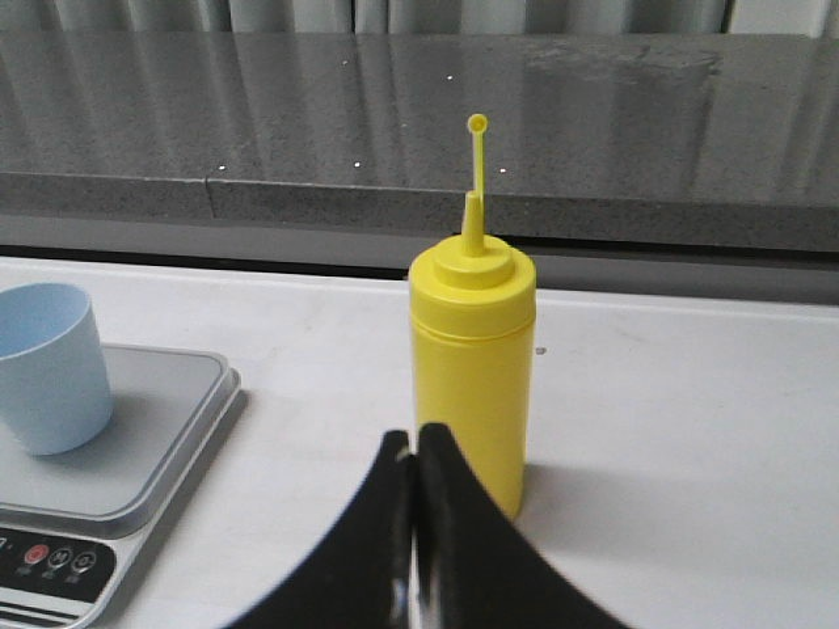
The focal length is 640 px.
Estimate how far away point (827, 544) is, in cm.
36.4
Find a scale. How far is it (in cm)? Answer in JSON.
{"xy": [83, 507], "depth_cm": 36.4}
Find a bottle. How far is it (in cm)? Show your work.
Position in the image: (473, 282)
Edges: (410, 315), (535, 315)
Size in pixels = 535 - 410 = 125 px
True size ~ 5.9 cm
Depth = focal length * true size / size in pixels = 640 * 5.9 / 125 = 30.2 cm
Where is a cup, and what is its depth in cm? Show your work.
Position in the image: (57, 402)
Edges: (56, 283), (56, 452)
Size in pixels = 452 - 283 = 169 px
True size ~ 10.2 cm
Depth = focal length * true size / size in pixels = 640 * 10.2 / 169 = 38.6 cm
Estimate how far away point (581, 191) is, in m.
0.541
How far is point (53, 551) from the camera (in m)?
0.357
